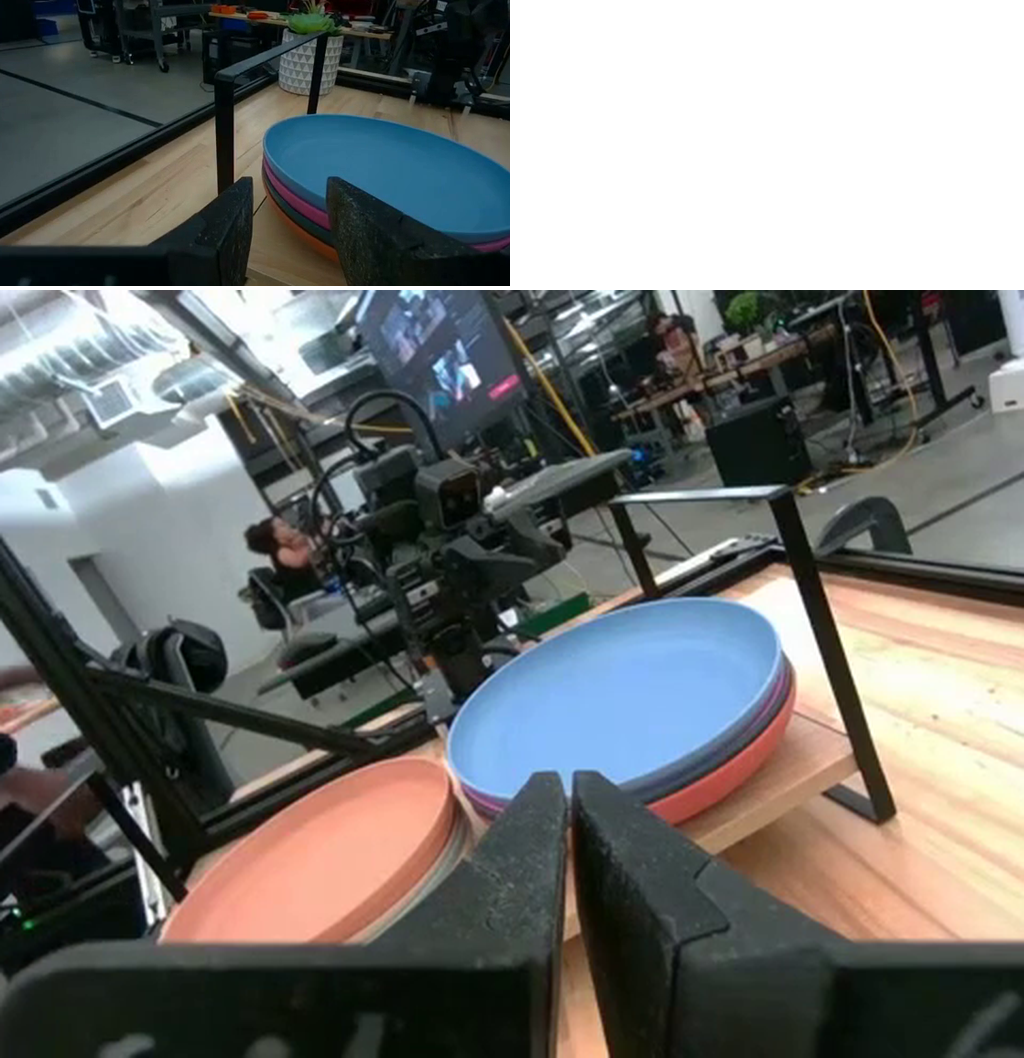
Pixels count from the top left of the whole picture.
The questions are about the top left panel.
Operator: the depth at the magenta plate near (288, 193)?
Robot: 0.213 meters.
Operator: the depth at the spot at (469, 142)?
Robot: 0.490 meters.
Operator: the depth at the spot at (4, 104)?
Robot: 2.556 meters.
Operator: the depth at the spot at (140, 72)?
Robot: 3.580 meters.
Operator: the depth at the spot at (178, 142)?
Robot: 0.448 meters.
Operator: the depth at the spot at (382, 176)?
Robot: 0.272 meters.
